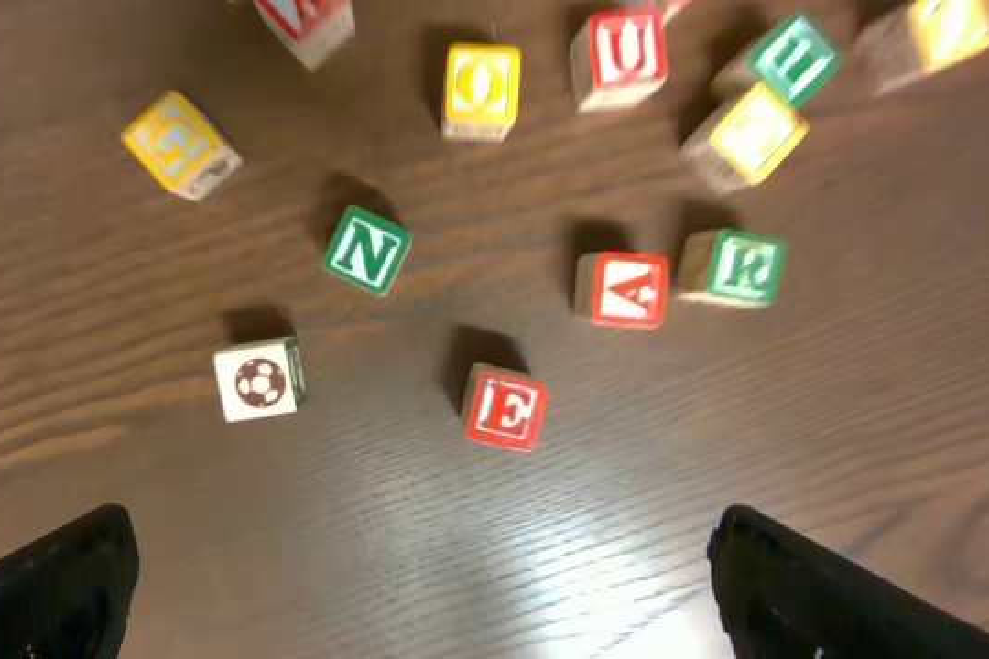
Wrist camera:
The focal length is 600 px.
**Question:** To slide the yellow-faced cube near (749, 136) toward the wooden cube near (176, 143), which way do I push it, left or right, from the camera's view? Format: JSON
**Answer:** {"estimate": "left"}

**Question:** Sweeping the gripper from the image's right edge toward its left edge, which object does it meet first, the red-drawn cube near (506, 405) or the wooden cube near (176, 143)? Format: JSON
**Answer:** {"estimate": "the red-drawn cube"}

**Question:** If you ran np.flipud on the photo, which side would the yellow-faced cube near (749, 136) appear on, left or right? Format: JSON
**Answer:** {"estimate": "right"}

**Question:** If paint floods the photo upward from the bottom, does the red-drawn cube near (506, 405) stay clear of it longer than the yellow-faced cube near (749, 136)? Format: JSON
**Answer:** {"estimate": "no"}

